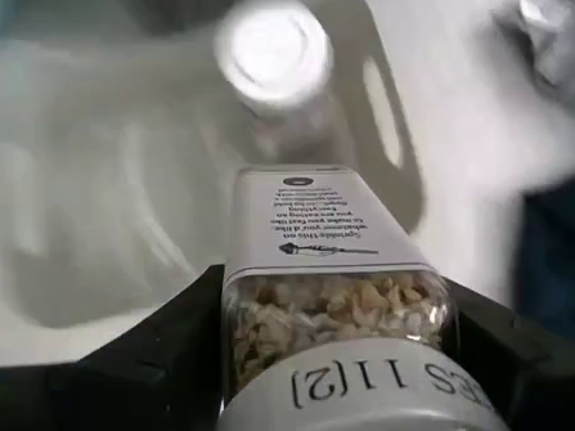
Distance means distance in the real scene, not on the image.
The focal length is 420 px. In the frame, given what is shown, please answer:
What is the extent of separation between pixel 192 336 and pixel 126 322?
0.709ft

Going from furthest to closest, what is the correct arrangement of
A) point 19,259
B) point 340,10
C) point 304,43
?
point 340,10 → point 19,259 → point 304,43

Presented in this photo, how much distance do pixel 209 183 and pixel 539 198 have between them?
8.28 inches

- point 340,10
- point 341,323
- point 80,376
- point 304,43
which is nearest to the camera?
point 80,376

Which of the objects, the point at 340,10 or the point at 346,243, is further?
the point at 340,10

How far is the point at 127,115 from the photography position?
27.7 centimetres

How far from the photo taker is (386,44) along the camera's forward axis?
29.2 centimetres

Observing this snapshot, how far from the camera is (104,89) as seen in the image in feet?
0.919

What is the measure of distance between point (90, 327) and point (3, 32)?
0.705ft

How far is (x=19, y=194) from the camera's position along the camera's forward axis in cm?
27.1

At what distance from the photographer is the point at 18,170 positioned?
273 mm

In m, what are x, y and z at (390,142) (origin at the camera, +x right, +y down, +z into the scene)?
(0.069, -0.050, 0.282)

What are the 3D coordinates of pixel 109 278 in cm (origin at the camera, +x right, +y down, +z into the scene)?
(-11.3, 4.0, 26.4)

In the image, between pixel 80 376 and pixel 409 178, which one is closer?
pixel 80 376

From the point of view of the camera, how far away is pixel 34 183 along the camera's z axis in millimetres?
272

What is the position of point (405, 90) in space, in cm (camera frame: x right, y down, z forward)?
(8.2, -8.6, 28.7)

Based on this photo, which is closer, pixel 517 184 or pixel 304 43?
pixel 304 43

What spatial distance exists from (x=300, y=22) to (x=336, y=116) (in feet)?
0.378

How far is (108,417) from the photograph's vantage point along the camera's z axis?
43mm

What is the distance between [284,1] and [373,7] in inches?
5.94

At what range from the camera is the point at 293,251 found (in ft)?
0.266

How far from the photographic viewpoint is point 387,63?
290 millimetres

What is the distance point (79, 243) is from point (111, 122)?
82 mm
